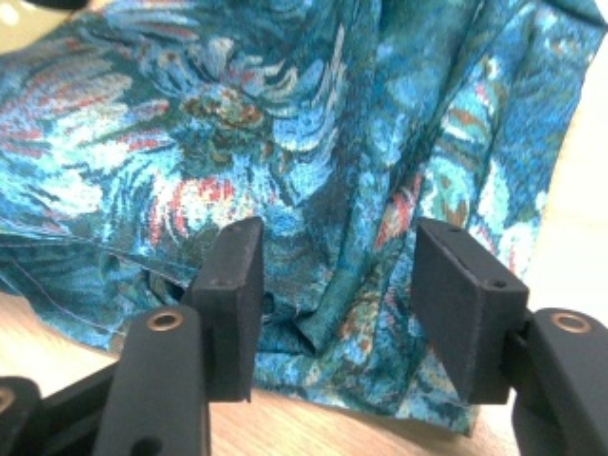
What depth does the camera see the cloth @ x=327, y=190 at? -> Judging by eye, the cloth @ x=327, y=190 is 13.3 cm from the camera.
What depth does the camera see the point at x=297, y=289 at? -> Judging by eye, the point at x=297, y=289 is 11.8 cm from the camera.
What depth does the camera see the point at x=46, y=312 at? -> Judging by eye, the point at x=46, y=312 is 13.3 cm from the camera.
